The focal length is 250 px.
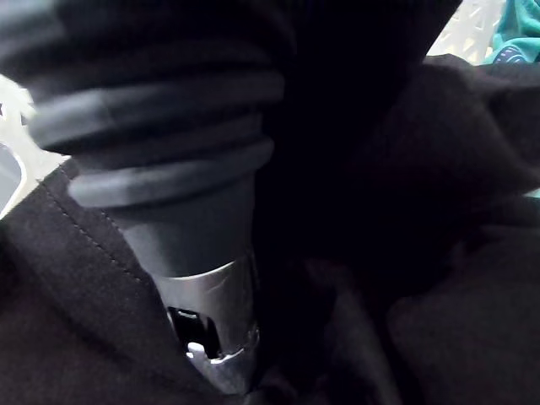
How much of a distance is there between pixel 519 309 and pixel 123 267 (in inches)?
4.52

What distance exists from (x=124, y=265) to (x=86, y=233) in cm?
1.4

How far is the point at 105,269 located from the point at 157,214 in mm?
38

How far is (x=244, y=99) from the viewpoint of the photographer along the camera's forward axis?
2.02 inches

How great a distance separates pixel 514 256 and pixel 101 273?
0.128 meters

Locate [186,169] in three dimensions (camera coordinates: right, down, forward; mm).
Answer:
(-15, -8, 49)

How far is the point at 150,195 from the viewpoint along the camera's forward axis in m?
0.050

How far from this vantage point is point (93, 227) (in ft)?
0.256

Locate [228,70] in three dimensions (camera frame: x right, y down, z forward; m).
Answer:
(-0.007, -0.027, 0.047)

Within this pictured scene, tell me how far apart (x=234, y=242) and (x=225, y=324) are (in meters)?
0.023

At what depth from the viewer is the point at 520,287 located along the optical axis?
7.3cm

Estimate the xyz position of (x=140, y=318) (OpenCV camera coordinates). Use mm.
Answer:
(-38, 32, 78)

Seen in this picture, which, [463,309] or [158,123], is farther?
[463,309]

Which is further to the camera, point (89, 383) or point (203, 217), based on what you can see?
point (89, 383)

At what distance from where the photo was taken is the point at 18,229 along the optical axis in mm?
72

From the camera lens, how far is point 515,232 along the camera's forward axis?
0.085 metres

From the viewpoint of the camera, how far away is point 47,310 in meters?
0.073

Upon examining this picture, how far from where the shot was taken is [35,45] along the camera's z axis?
0.126ft

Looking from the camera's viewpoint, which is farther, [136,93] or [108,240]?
[108,240]

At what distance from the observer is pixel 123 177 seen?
0.163 ft
